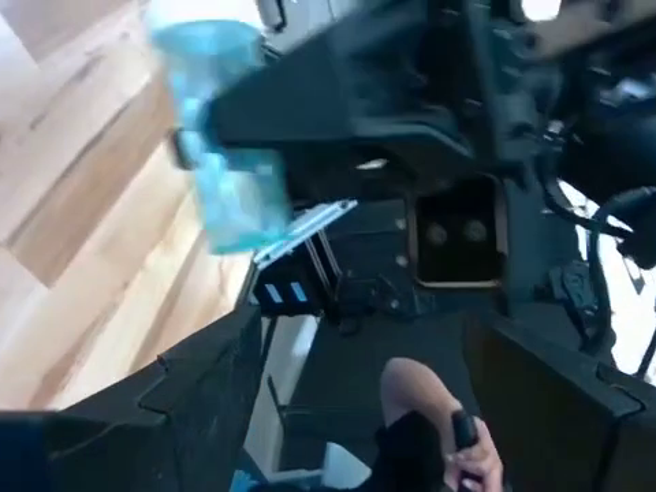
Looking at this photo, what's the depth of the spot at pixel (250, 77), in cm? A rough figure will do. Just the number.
12
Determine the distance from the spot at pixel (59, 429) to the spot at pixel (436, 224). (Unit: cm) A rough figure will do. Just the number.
15
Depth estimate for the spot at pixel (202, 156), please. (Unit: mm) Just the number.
127
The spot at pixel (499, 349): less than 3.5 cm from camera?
No
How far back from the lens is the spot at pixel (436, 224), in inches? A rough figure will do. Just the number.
7
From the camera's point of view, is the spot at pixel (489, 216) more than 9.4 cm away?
Yes
